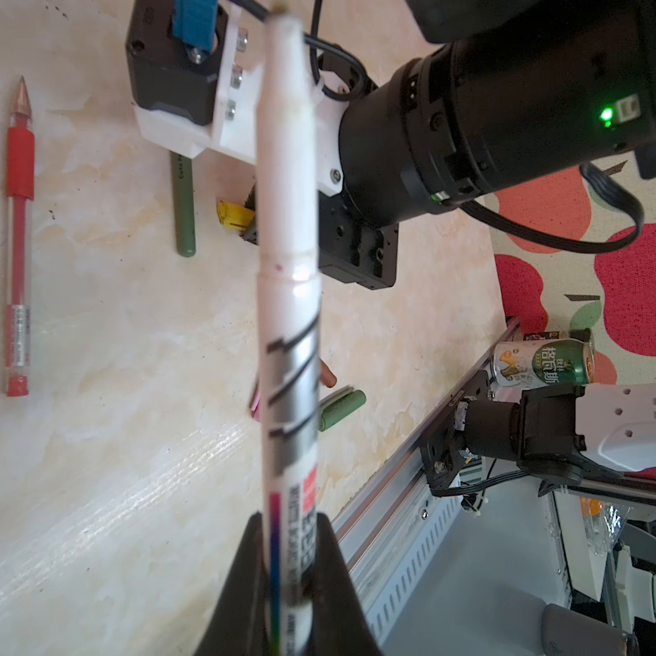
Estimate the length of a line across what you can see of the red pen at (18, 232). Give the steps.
True size ~ 13.9 cm
Endpoints: (16, 396), (21, 76)
Apparent size = sqrt((21 - 16)**2 + (396 - 76)**2) = 320 px
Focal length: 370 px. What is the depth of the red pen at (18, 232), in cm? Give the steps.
Distance = focal length * true size / apparent size = 370 * 13.9 / 320 = 16.1 cm
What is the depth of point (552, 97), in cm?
11.4
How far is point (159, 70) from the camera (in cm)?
12.6
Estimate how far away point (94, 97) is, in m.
0.200
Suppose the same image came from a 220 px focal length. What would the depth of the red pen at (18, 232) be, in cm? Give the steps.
Distance = focal length * true size / apparent size = 220 * 13.9 / 320 = 9.6 cm
